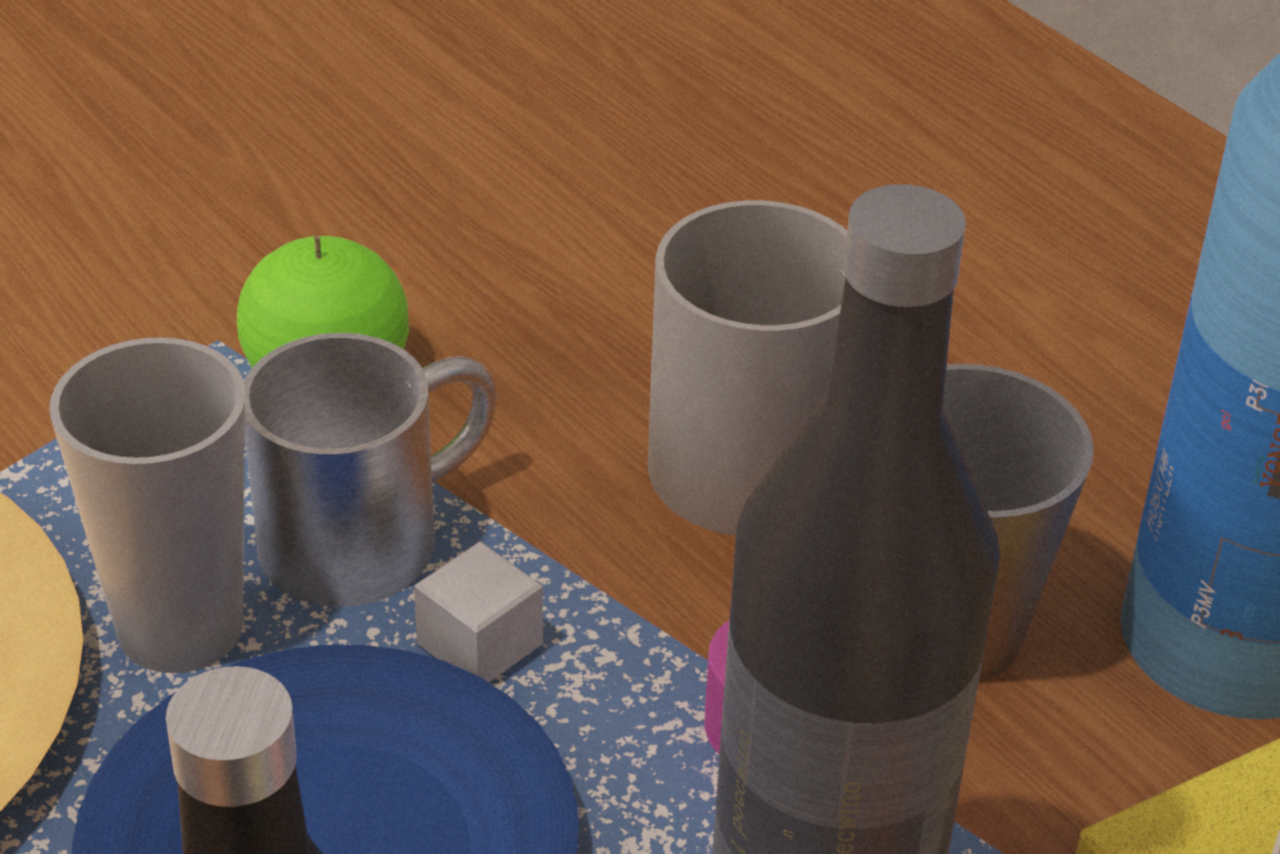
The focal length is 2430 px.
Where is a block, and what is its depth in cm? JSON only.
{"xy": [479, 613], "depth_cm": 88.7}
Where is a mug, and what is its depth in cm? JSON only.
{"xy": [360, 493], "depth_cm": 89.7}
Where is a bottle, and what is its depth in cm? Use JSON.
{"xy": [862, 575], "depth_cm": 66.8}
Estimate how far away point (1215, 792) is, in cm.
84.0
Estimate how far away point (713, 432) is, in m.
0.94
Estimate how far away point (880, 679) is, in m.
0.68
